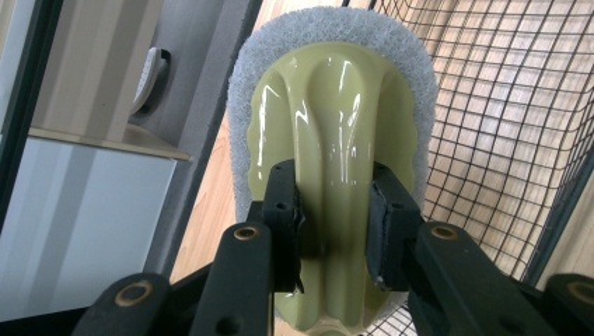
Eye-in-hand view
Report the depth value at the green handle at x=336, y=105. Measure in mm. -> The camera is 85 mm from the green handle at x=336, y=105.
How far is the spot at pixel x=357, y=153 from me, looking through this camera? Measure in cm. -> That's 8.4 cm.
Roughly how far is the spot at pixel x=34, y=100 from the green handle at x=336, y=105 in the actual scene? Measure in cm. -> Roughly 93.1 cm.
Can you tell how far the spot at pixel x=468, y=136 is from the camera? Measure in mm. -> It's roughly 238 mm from the lens.
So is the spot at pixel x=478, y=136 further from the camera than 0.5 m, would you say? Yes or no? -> No
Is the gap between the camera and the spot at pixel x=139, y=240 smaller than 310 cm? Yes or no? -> Yes
